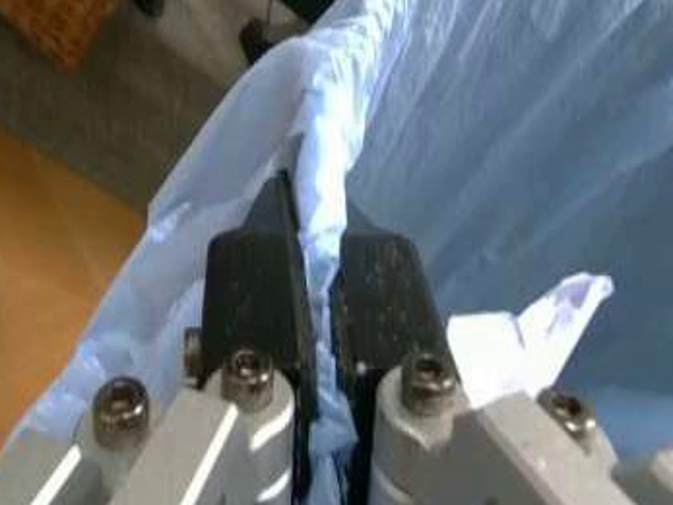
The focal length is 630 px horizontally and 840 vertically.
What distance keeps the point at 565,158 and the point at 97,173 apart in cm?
99.8

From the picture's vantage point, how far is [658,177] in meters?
0.225

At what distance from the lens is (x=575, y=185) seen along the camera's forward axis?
9.09 inches

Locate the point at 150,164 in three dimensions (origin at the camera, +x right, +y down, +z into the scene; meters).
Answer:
(-0.334, -0.119, 1.083)

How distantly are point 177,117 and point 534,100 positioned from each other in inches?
40.32

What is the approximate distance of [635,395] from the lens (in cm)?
25.1

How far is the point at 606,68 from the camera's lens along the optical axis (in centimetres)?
20.9

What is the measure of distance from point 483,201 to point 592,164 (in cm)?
3.6

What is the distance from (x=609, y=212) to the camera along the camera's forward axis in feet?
0.765

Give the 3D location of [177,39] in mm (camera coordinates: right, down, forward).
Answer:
(-331, -331, 1254)

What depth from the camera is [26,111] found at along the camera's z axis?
998 mm

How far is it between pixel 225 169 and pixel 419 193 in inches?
3.69

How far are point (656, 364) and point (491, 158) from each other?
88 mm

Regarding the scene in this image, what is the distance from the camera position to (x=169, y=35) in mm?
1244

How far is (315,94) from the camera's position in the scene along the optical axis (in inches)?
5.00

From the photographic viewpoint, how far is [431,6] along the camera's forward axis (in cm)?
17.6

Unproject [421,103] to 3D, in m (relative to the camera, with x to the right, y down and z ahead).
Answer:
(0.025, -0.035, 0.198)

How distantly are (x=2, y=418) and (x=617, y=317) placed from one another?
32.17 inches
